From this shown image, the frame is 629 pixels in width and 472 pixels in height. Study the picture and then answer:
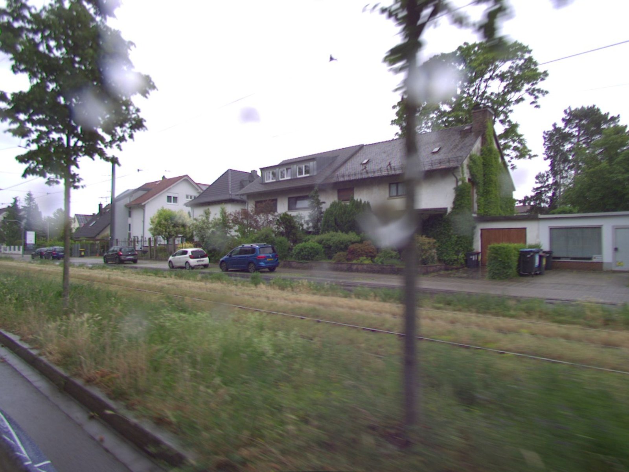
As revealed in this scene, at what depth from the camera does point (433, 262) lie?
2206 cm

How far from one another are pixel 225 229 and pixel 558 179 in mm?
48161

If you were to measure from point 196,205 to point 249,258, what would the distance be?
1068 inches

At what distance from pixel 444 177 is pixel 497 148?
8095 mm

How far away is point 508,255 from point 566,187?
35.3 meters

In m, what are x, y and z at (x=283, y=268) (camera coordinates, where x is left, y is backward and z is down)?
(2.18, -27.42, 2.21)

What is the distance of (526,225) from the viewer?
2298 centimetres

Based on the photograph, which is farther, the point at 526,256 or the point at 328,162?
the point at 328,162

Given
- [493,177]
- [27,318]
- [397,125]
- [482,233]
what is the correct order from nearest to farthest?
[397,125], [27,318], [482,233], [493,177]

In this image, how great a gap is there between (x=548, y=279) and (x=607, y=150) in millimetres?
33966

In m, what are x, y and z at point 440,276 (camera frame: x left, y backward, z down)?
(-6.63, -20.56, 2.07)

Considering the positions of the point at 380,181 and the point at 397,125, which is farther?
the point at 380,181

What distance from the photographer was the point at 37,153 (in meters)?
7.95

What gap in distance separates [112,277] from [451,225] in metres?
19.6

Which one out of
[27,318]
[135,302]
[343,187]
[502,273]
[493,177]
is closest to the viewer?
[27,318]

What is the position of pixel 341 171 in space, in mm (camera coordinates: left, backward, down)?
(-2231, -31964, -5106)

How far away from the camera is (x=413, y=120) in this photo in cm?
247

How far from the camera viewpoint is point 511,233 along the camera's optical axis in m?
23.6

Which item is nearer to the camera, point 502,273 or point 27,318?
point 27,318

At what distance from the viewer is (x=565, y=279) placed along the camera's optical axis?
17714 millimetres

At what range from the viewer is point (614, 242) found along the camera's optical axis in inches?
795

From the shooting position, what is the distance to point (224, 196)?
4621 centimetres

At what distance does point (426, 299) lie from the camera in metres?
10.9
